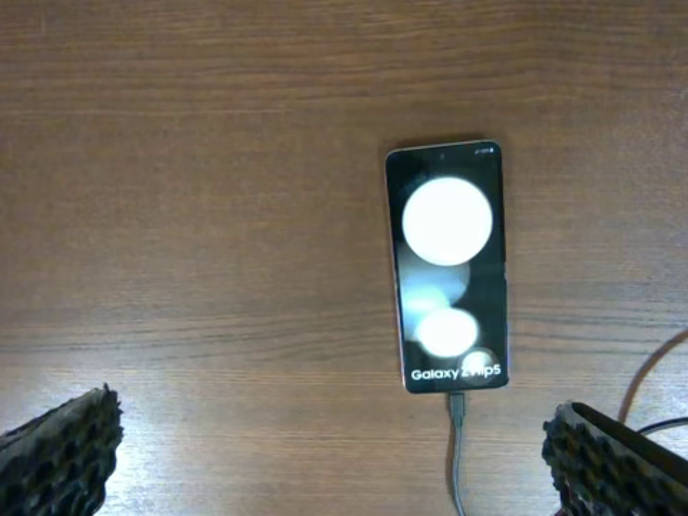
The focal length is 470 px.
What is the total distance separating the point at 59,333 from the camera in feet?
1.110

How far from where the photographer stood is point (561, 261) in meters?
0.302

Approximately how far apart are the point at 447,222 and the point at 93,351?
26.9 centimetres

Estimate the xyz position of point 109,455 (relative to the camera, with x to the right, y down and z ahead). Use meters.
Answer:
(-0.047, 0.040, 0.093)

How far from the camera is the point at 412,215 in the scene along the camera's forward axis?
11.63 inches

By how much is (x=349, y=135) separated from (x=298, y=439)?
219 millimetres

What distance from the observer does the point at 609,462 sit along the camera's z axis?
7.8 centimetres

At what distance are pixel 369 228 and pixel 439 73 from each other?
105 millimetres

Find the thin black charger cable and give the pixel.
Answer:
(457, 407)

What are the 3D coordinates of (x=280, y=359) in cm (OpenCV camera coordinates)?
(-4.5, 7.2, 33.0)

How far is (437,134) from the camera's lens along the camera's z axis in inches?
11.46

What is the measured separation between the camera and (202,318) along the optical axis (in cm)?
32.8

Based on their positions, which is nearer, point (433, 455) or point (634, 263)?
point (634, 263)

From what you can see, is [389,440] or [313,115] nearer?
[313,115]

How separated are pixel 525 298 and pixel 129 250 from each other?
0.889 feet

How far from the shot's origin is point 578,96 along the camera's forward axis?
0.281 meters

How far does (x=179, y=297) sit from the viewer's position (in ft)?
1.069

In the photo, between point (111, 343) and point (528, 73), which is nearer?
point (528, 73)
